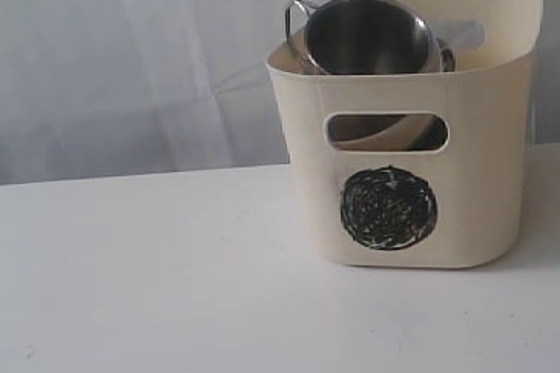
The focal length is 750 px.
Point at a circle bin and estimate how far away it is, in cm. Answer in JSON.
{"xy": [439, 207], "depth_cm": 49.2}
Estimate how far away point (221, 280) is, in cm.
54.6
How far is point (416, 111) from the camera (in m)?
0.452
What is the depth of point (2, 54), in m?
0.753
